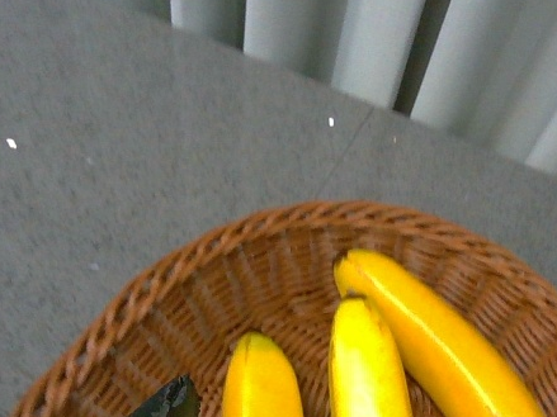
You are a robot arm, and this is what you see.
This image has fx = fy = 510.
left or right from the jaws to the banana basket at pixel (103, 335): left
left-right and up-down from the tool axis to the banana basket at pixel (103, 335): left 112 mm / down 60 mm
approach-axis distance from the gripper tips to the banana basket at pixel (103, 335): 98 mm
